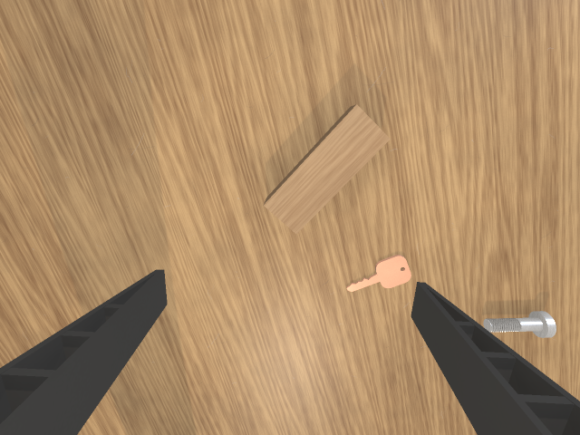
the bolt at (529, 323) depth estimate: 10.6 inches
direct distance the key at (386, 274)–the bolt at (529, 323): 5.3 inches
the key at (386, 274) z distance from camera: 10.7 inches
